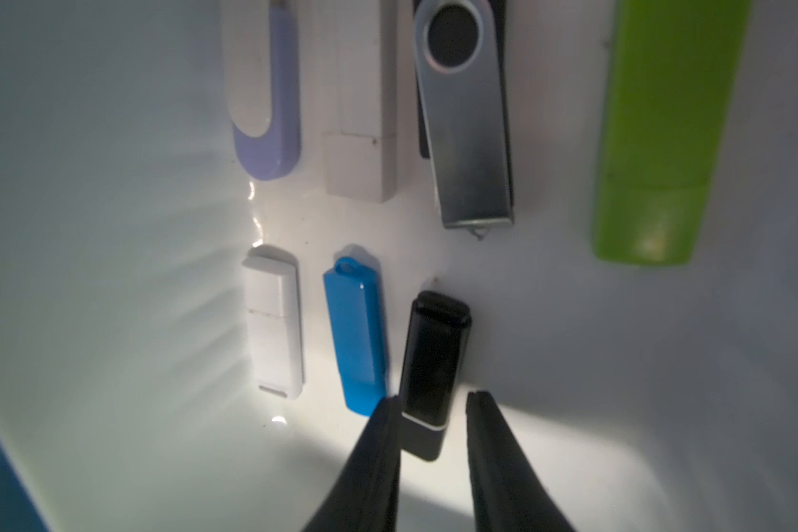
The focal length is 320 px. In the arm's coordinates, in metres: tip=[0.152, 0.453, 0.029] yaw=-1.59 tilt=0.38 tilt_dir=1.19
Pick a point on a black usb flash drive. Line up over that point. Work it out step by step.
Black usb flash drive: at (434, 357)
Where the gripper would land: (433, 412)
Error right in the image ~ 0.000 m
Error up in the image ~ 0.019 m
Image right, in the arm's axes = (cos(yaw), sin(yaw)) = (cos(-1.59), sin(-1.59)) = (-0.019, -1.000)
Image up, in the arm's axes = (-sin(yaw), cos(yaw)) = (1.000, -0.019)
Move = error right * image right + error up * image up = 0.000 * (-0.019, -1.000) + 0.019 * (1.000, -0.019) = (0.019, 0.000) m
Goal = tip + move = (0.152, 0.453) + (0.019, 0.000) = (0.171, 0.453) m
Distance to move = sqrt(0.019**2 + 0.000**2) = 0.019 m
Lined up already (within 0.02 m)? 0.019 < 0.02, so yes
